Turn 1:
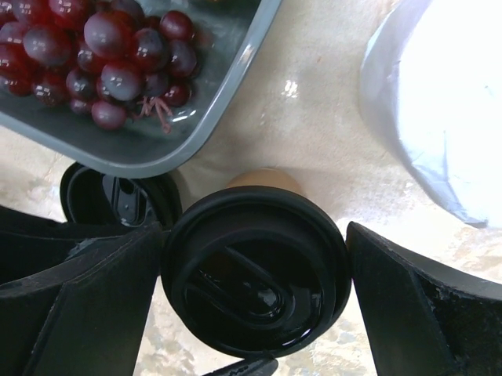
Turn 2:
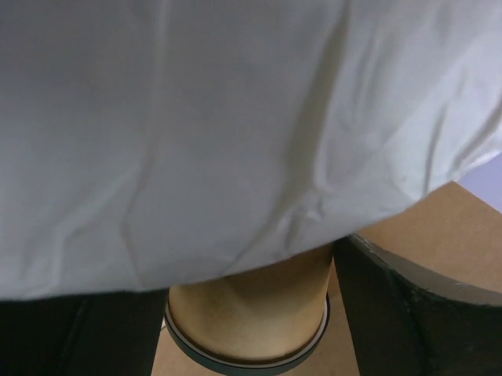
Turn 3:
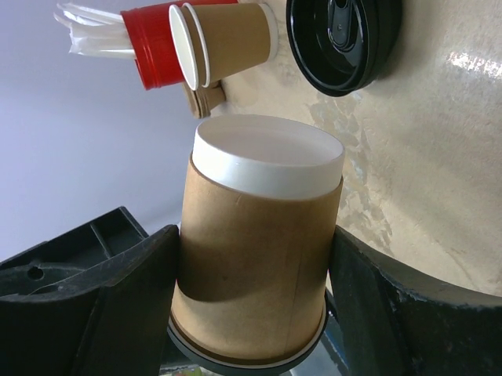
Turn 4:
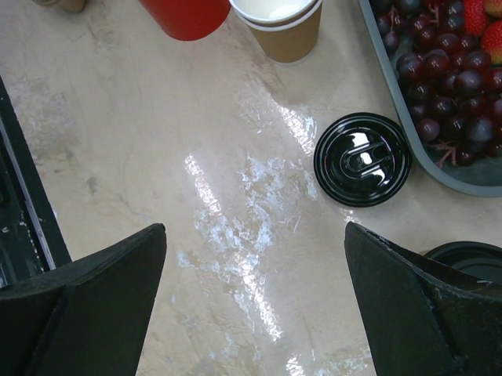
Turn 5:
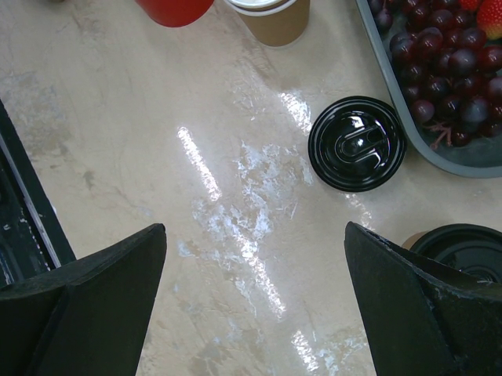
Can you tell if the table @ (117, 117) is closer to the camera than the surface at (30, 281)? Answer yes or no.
no

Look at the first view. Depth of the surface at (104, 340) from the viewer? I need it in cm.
9.1 cm

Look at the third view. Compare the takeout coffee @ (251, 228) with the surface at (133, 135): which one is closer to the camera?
the takeout coffee @ (251, 228)

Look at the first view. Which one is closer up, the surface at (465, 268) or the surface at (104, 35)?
the surface at (104, 35)

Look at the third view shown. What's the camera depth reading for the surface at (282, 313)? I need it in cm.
12.5 cm

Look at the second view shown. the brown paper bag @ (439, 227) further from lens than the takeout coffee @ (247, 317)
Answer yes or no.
yes

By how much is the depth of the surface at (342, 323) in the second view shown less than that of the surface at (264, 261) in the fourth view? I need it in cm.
16.1 cm

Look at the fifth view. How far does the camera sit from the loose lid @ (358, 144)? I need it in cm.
30.3 cm

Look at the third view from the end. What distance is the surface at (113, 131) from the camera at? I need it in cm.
77.9 cm

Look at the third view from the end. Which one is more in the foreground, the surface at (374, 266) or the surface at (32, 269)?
the surface at (374, 266)

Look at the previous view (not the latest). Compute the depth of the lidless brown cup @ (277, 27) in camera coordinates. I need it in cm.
26.6 cm

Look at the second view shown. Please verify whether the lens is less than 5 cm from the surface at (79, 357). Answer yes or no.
no

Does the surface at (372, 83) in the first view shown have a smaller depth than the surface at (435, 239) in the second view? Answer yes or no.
yes

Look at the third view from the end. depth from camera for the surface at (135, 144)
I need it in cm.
82.3 cm

